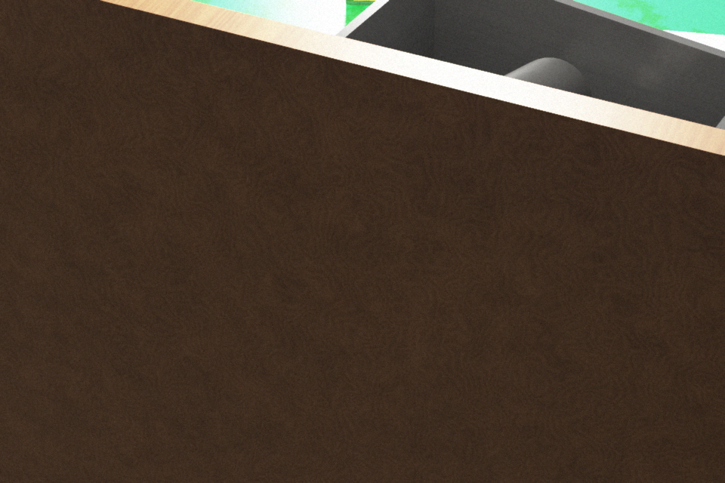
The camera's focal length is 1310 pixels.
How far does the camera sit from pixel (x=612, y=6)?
approximately 5.3 ft
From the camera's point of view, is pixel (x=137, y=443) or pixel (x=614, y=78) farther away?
pixel (x=614, y=78)
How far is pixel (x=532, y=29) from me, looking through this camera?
approximately 4.5 ft
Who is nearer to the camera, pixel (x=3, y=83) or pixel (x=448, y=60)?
pixel (x=3, y=83)
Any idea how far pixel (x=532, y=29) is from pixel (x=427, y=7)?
approximately 0.4 ft
